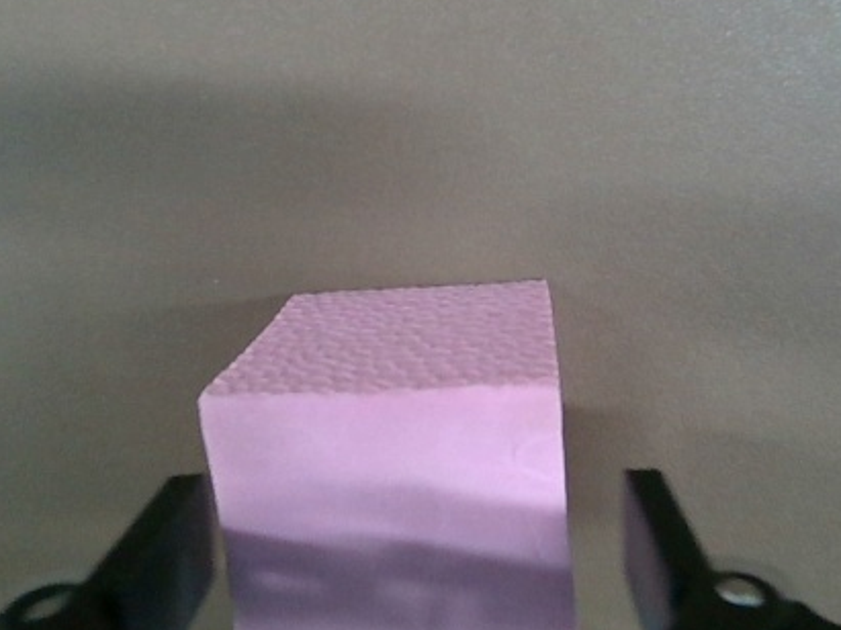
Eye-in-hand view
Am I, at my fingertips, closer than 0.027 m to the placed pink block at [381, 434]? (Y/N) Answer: N.
